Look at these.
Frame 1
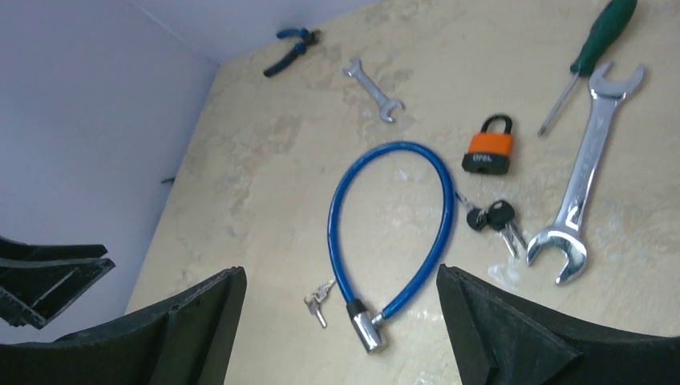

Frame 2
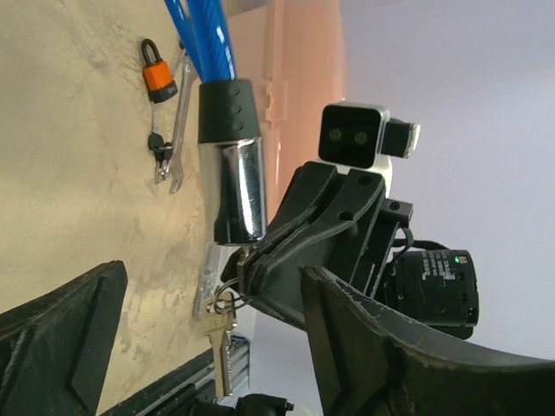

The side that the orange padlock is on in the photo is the left.
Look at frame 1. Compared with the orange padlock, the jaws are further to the left in the image.
